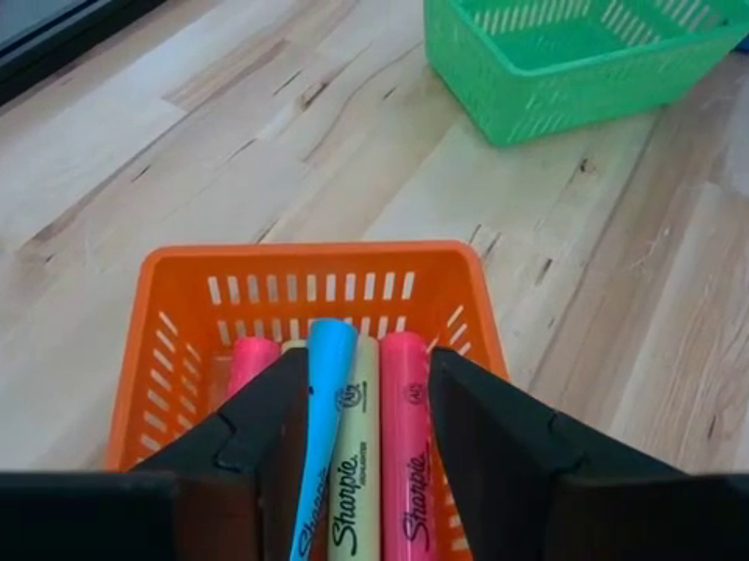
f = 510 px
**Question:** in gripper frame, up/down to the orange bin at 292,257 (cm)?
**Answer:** up by 0.6 centimetres

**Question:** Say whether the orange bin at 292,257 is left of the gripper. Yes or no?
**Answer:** yes

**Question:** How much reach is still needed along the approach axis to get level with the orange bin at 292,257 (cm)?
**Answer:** 6.8 centimetres

